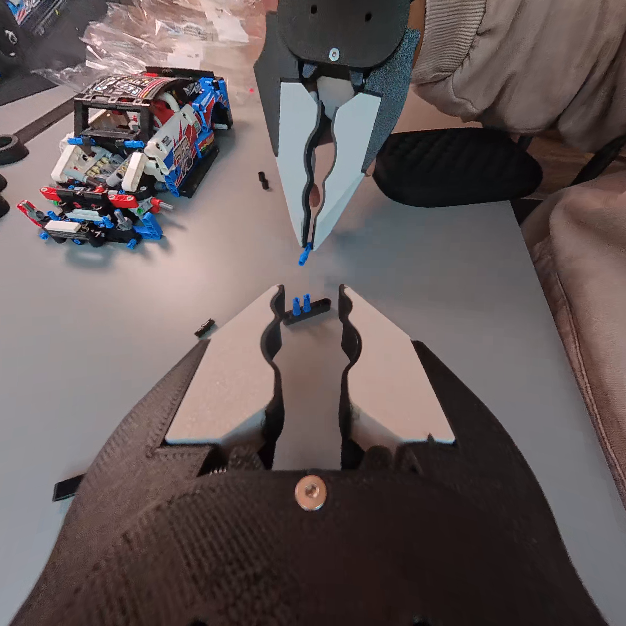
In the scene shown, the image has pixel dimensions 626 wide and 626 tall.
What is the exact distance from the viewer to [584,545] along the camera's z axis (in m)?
0.132

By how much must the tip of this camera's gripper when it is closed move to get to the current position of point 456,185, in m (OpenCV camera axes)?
(0.146, -0.116, 0.115)

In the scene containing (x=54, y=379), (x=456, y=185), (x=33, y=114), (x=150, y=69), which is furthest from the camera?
(x=33, y=114)

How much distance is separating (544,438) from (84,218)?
0.383 m

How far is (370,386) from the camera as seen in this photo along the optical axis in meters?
0.077

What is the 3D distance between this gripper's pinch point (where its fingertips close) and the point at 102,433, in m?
0.151

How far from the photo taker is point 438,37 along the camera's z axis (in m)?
0.188

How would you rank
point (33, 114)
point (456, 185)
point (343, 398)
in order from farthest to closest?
point (33, 114) → point (456, 185) → point (343, 398)

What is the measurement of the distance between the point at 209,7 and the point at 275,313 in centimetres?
55.3

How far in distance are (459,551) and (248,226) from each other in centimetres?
26.1

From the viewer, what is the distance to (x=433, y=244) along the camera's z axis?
24.7cm

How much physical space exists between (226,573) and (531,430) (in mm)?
193

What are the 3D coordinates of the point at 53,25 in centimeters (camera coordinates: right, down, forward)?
(-38.7, -42.8, 39.1)

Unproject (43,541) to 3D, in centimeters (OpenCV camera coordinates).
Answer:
(-13.2, 11.2, 12.9)

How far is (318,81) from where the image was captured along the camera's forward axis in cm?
17.2

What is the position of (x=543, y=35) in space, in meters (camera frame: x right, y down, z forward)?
(0.168, -0.202, 0.192)

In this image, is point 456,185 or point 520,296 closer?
point 520,296

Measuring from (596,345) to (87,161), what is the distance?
1.446 feet

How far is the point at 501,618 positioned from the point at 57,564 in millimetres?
70

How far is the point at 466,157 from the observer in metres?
0.290

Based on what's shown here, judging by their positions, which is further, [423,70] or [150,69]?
[150,69]

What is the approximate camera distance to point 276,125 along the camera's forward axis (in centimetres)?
17.3

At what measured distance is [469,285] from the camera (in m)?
0.221

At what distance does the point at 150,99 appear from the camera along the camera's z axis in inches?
9.60

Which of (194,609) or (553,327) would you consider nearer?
(194,609)

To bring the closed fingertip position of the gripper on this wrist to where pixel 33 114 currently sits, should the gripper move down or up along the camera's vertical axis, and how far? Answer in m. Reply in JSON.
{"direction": "up", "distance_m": 0.265}

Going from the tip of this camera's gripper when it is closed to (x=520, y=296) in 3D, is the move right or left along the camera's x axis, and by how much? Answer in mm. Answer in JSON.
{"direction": "right", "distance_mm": 170}
